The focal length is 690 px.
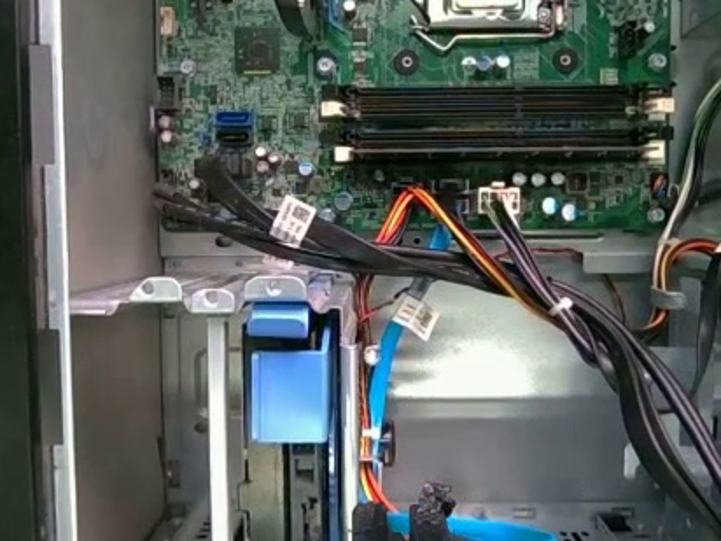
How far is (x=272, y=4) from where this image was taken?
32.8 centimetres

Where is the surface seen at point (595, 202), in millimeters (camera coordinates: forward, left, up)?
(330, -112, 33)

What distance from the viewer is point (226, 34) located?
0.329m

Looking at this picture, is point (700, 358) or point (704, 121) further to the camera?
point (704, 121)

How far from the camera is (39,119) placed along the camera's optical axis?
18.0 centimetres

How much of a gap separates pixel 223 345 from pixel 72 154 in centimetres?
9.4

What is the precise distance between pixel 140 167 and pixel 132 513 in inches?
5.94

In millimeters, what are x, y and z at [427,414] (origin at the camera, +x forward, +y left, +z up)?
(356, -34, -73)

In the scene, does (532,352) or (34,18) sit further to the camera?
(532,352)

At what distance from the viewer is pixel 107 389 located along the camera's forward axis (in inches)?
10.81

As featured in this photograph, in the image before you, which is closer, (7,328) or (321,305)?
(7,328)

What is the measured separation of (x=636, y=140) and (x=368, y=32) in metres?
0.135

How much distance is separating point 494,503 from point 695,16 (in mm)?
256

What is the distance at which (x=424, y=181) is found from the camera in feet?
1.069

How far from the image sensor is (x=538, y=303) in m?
0.280

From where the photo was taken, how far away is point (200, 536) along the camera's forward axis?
307mm

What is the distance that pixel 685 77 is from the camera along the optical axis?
0.335 metres

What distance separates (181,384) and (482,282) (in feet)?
0.547

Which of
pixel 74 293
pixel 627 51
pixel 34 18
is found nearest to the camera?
pixel 34 18

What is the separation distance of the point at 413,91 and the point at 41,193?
7.38 inches

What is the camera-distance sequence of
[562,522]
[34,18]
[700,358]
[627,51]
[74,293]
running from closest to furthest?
[34,18] → [74,293] → [700,358] → [627,51] → [562,522]

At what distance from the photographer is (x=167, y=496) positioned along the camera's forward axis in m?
0.346

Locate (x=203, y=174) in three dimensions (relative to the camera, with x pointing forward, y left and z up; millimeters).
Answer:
(287, 65, 40)
